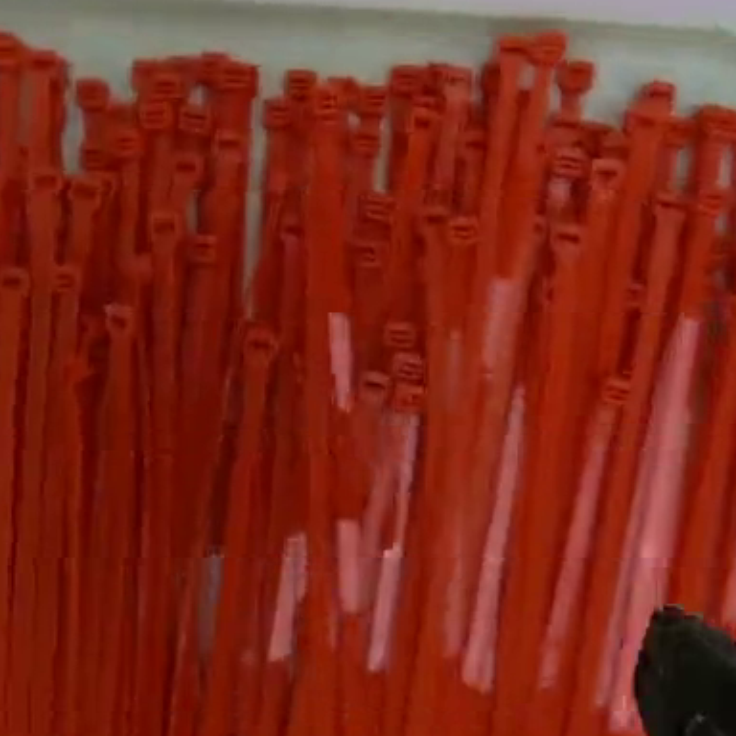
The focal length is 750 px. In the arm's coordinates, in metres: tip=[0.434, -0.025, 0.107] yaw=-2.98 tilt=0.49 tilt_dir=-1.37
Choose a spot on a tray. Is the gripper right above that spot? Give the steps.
Tray: pixel (313, 20)
Where the gripper would land: (281, 516)
Gap right in the image ≈ 0.010 m
Gap up in the image ≈ 0.144 m
Image right, in the arm's axes = (cos(yaw), sin(yaw)) = (cos(-2.98), sin(-2.98)) = (-0.987, -0.161)
Image up, in the arm's axes = (-sin(yaw), cos(yaw)) = (0.161, -0.987)
Move = gap right × image right + gap up × image up = 0.010 × (-0.987, -0.161) + 0.144 × (0.161, -0.987) = (0.013, -0.144) m
Target = tip + move = (0.434, -0.025) + (0.013, -0.144) = (0.447, -0.169) m
Length of the move = √(0.013² + (-0.144)²) = 0.145 m
Lined up (within 0.02 m)? 0.145 ≥ 0.02, so no
